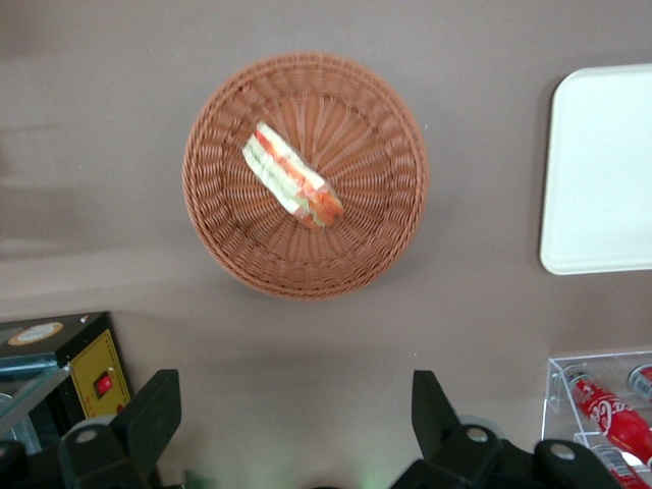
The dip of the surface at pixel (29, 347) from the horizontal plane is 89 degrees.
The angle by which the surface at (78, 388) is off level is 90 degrees.
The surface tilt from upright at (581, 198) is 90 degrees.
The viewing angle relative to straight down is 15 degrees.
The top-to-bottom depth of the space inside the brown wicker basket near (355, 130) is 45 millimetres.
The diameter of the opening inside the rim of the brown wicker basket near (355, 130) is 273 millimetres.
